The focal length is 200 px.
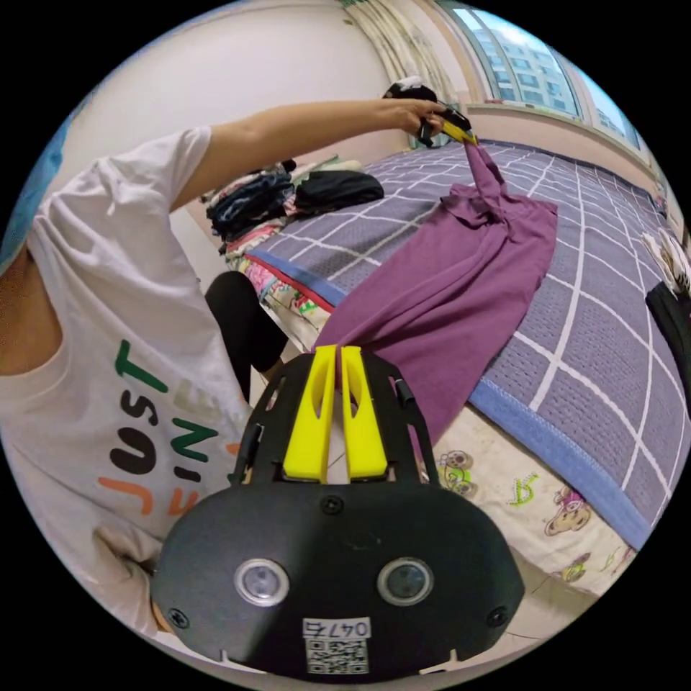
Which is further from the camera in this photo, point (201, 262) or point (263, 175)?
point (201, 262)

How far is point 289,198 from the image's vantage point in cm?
64.8

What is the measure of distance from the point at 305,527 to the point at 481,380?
213 millimetres

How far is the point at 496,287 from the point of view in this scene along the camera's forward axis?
21.8 cm

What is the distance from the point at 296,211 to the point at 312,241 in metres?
0.291

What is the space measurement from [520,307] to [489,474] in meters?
0.205

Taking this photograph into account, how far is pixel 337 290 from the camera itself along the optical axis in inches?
13.26

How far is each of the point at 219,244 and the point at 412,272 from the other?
1251 mm

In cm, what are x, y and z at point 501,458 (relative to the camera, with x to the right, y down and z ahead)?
(15.6, 10.8, 14.7)

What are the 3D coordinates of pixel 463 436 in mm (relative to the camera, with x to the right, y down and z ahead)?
(122, 88, 175)

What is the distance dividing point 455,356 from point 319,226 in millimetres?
569

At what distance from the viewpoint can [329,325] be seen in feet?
0.942

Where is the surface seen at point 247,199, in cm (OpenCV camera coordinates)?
(-36.3, -56.2, 57.6)

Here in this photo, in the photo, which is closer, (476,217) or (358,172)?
(476,217)

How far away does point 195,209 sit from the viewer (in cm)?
78.1

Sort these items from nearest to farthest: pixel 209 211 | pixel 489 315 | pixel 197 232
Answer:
pixel 489 315 < pixel 209 211 < pixel 197 232

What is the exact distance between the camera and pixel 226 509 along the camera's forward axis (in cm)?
4.0

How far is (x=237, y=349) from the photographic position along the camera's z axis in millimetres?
459

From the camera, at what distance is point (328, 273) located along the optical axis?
14.89 inches

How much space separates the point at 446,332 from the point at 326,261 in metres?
0.299

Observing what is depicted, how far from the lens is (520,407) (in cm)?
15.3

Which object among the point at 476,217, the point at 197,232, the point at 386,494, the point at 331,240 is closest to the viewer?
the point at 386,494

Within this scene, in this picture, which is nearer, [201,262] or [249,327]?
[249,327]
